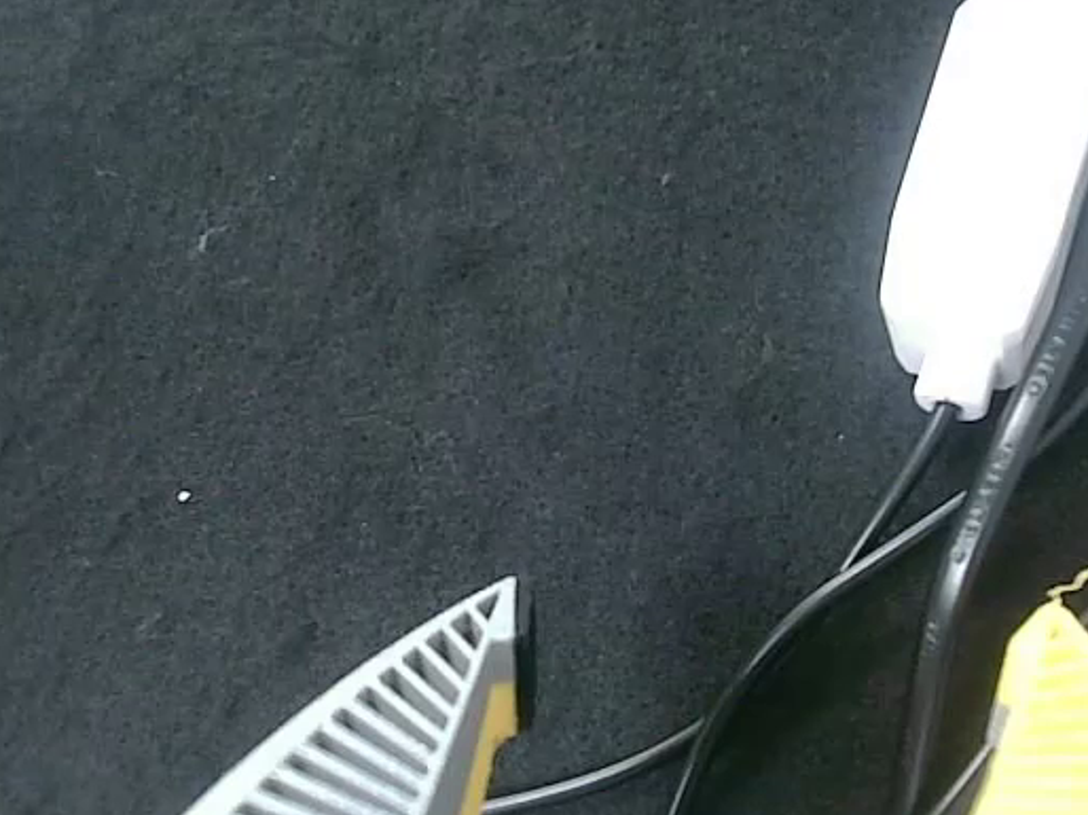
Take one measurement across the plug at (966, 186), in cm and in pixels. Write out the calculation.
Real size ≈ 2.2 cm
Edges: (907, 169), (1076, 219)
Apparent size = √((1076 - 907)² + (219 - 169)²) = 176 px
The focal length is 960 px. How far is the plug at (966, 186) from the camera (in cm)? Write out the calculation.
Depth = focal length · real size / apparent size = 960 · 2.2 / 176 = 12.0 cm
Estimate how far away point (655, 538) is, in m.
0.155
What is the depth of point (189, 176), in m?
0.195
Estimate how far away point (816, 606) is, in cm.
14.0
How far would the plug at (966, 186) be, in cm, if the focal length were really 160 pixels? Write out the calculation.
Depth = focal length · real size / apparent size = 160 · 2.2 / 176 = 2.0 cm
